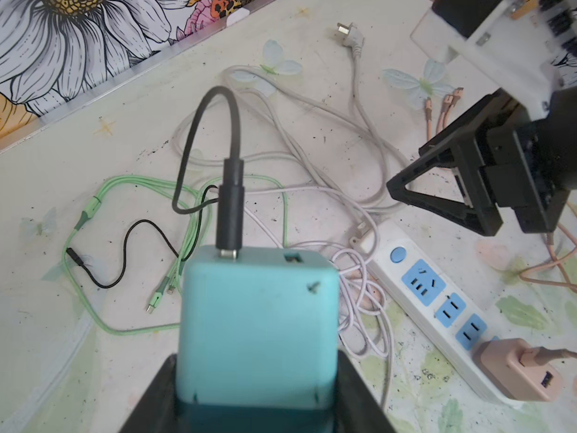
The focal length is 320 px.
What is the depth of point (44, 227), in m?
0.38
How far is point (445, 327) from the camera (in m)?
0.31
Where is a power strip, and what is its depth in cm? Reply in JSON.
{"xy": [434, 303], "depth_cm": 31.9}
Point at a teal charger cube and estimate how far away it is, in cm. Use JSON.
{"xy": [259, 324], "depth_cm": 7.9}
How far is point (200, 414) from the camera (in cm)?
8.0
